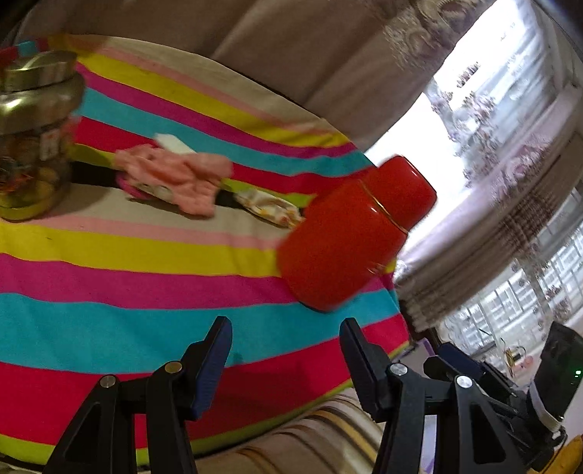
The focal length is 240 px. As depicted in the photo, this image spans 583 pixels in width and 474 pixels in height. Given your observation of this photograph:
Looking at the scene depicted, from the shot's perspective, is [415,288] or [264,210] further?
[415,288]

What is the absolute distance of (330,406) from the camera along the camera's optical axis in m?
0.206

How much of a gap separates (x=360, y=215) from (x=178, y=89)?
445mm

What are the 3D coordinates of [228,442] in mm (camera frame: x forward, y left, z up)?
(149, 56, -182)

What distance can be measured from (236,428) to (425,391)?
18.6 centimetres

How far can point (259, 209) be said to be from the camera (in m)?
0.386

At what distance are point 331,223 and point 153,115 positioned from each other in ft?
1.316

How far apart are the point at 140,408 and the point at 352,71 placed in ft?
2.332

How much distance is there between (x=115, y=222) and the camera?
0.226 metres

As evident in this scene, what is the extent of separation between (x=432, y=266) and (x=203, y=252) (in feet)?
4.238

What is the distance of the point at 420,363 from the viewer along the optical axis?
473 millimetres

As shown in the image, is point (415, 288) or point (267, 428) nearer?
point (267, 428)

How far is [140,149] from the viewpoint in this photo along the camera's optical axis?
0.841 ft

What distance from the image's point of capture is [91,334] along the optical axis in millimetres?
140

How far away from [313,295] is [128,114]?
1.503ft

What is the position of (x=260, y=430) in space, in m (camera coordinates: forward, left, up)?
(0.173, 0.029, -0.185)

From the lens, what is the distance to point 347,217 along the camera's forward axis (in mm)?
273

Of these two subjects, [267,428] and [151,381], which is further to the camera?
[267,428]

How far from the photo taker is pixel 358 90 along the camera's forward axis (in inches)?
21.54

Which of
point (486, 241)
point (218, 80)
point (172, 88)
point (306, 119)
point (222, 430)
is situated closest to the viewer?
point (222, 430)

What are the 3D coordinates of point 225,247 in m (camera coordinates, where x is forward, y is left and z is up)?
(0.312, 0.088, -0.014)

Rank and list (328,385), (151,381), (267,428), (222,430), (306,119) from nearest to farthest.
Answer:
(151,381), (222,430), (267,428), (328,385), (306,119)

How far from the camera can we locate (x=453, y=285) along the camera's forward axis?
1.492 meters
